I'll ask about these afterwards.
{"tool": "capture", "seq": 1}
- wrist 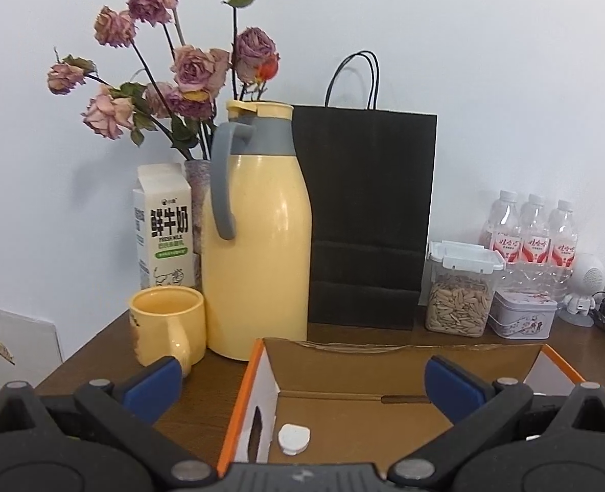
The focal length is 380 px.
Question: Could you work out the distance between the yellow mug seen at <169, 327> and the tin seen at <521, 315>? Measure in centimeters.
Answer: roughly 51.6 cm

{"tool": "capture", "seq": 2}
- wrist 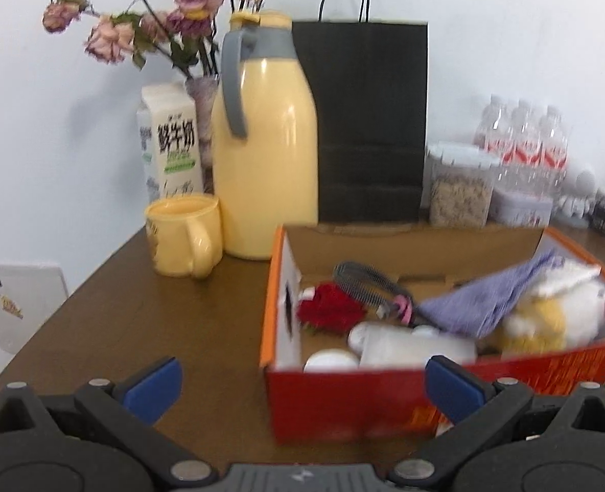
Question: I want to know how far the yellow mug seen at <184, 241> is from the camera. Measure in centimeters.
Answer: The camera is 43.1 cm from the yellow mug seen at <184, 241>.

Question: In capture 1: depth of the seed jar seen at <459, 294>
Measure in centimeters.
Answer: Maybe 53.8 cm.

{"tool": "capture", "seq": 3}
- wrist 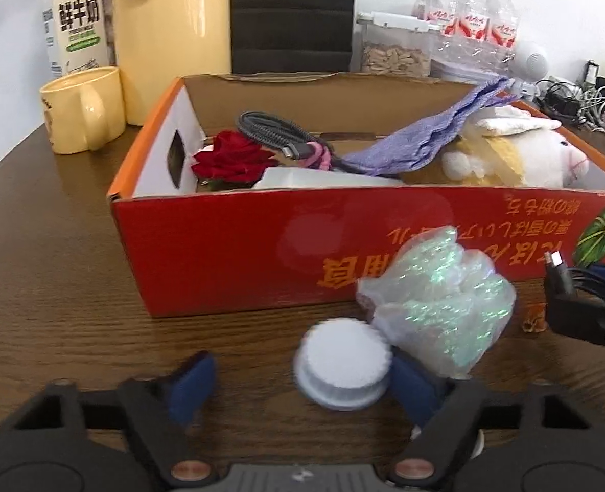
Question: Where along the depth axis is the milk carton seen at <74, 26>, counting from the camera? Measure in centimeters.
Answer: Around 37.7 cm.

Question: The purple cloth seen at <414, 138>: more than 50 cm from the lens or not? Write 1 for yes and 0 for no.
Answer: 0

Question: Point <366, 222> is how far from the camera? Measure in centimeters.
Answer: Looks like 16.2 cm.

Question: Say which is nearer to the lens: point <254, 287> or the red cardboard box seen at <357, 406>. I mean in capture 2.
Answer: It looks like the red cardboard box seen at <357, 406> is nearer.

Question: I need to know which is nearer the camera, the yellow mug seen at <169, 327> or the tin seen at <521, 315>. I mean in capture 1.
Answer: That's the yellow mug.

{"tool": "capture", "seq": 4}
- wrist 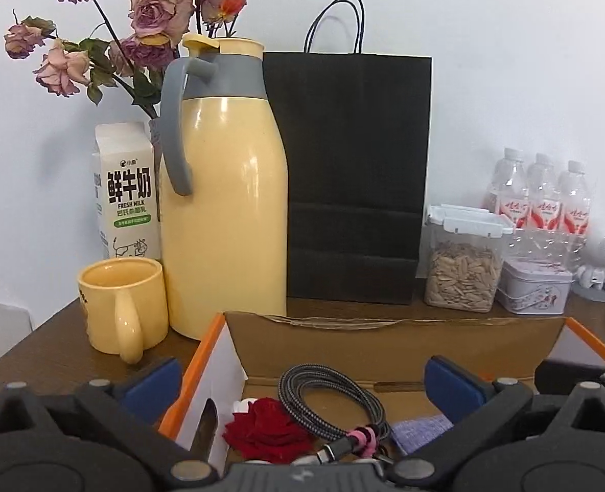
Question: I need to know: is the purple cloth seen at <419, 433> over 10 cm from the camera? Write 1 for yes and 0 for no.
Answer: 1

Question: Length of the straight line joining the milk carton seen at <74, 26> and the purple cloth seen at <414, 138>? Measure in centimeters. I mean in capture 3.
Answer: About 46.1 cm.

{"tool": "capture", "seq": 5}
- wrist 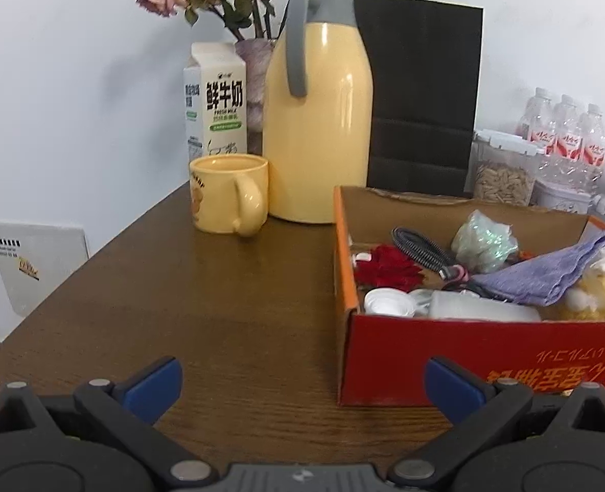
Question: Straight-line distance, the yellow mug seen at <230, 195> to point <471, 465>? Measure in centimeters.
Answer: About 39.3 cm.

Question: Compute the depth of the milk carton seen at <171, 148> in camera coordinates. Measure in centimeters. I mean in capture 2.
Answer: 52.8 cm from the camera.

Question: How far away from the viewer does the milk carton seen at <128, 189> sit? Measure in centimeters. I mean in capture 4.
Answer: Around 44.7 cm.

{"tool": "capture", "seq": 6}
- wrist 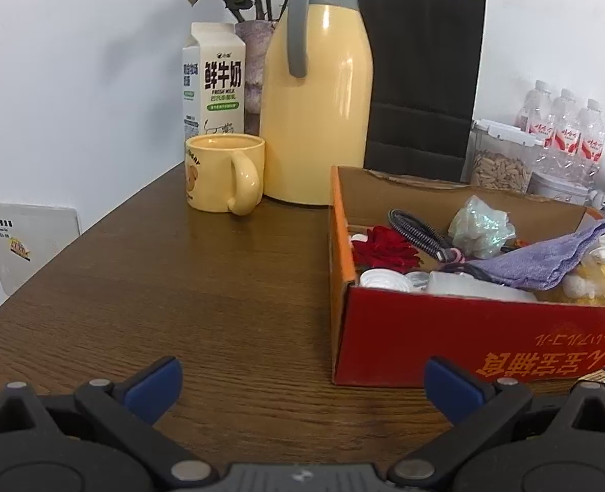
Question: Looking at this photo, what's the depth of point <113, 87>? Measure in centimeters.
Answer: About 68.6 cm.

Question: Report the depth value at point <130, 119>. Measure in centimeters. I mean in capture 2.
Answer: I'd estimate 68.7 cm.

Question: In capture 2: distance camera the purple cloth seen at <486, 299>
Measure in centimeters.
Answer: Roughly 26.6 cm from the viewpoint.

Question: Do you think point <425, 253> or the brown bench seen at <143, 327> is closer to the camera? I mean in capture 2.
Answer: The brown bench seen at <143, 327>, it seems.

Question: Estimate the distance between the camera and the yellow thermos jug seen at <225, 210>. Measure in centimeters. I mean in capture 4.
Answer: It's about 35.6 cm away.

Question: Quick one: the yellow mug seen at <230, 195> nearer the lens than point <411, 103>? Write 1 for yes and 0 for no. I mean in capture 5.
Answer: 1

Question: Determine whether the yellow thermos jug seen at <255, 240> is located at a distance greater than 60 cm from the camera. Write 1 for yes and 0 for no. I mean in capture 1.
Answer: 0

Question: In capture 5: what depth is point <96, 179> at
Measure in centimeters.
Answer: Close to 78.2 cm.

